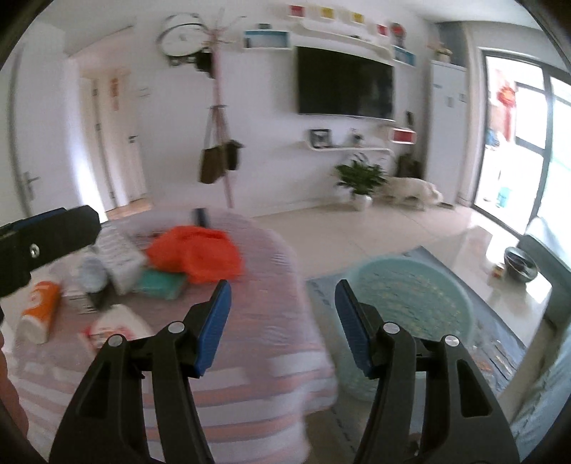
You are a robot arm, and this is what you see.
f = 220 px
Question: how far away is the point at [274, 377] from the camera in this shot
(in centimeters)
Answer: I'd say 15.9 centimeters.

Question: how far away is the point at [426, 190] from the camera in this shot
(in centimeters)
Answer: I'd say 195.9 centimeters.

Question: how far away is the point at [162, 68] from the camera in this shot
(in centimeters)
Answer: I'd say 113.0 centimeters.

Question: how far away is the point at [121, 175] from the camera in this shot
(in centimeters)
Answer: I'd say 243.0 centimeters.

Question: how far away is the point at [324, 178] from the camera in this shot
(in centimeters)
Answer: I'd say 201.4 centimeters.

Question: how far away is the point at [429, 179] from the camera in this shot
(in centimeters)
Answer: I'd say 208.0 centimeters.

